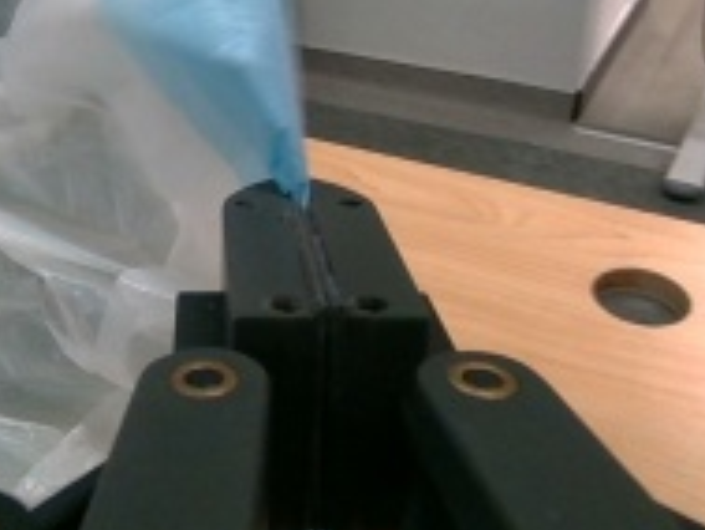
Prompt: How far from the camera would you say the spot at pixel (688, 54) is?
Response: Roughly 213.6 centimeters.

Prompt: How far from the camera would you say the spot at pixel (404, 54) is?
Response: Roughly 200.5 centimeters.

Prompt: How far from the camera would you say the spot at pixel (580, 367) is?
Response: Roughly 43.3 centimeters.

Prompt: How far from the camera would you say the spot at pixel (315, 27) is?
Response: Roughly 207.1 centimeters.

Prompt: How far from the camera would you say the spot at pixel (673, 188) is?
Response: Roughly 165.3 centimeters.

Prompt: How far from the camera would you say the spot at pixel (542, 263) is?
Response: Roughly 50.1 centimeters.

